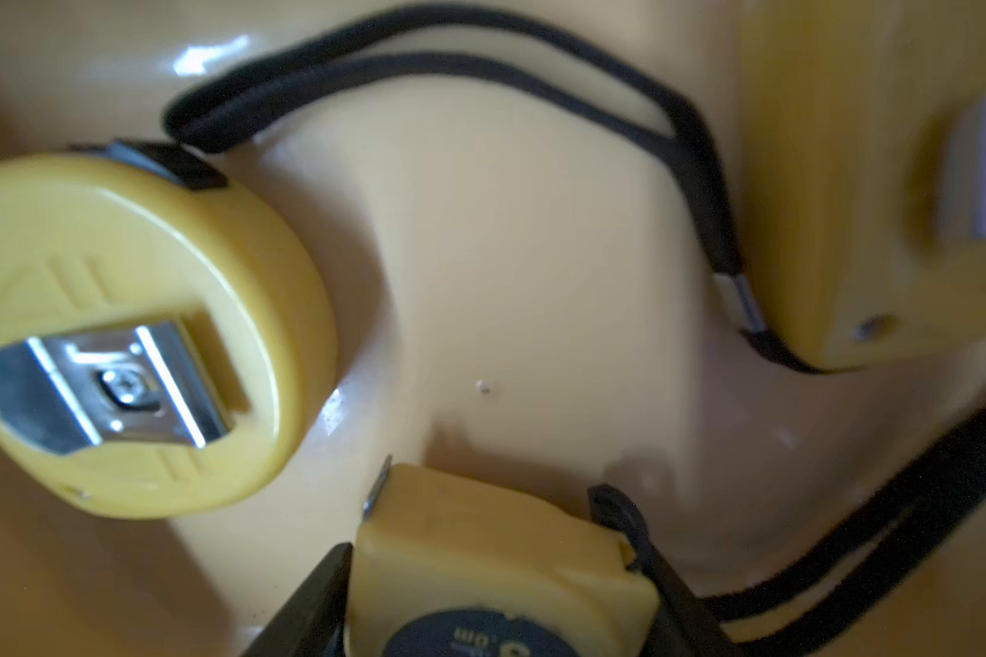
Q: how far are the fingertips from the yellow tape measure at (504, 617) (mm)? 28 mm.
